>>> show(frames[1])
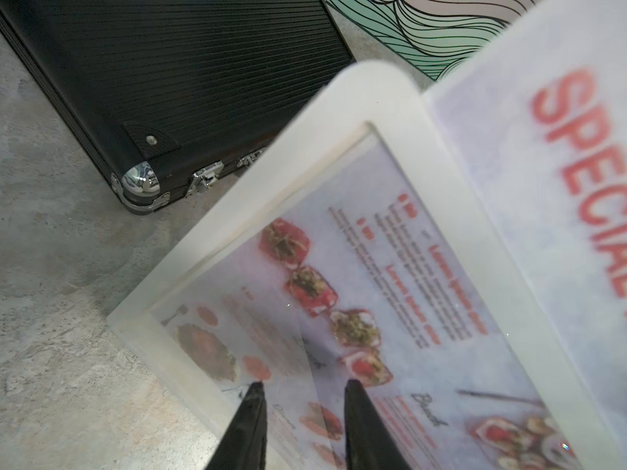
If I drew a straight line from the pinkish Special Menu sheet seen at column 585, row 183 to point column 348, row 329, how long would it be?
2.7 in
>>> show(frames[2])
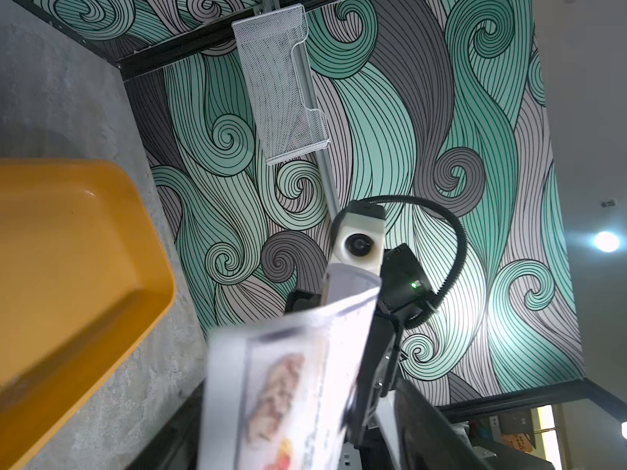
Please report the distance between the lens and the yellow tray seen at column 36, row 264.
13.1 in
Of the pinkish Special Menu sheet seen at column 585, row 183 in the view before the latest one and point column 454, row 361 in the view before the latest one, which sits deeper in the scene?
point column 454, row 361 in the view before the latest one
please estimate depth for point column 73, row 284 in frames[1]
6.8 in
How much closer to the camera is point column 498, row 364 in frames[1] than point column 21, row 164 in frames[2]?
9.3 in
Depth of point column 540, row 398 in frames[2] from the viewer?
28.9 in
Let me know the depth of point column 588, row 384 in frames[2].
28.7 in
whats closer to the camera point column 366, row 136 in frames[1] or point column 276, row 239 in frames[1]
point column 366, row 136 in frames[1]
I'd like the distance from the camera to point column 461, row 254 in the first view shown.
2.6 in
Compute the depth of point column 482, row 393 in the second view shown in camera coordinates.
29.5 in
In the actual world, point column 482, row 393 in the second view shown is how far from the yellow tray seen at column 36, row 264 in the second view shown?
39.8 in
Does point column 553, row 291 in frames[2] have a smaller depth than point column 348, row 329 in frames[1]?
no
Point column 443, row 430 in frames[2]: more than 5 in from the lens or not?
no
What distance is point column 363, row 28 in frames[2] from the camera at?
24.7 in
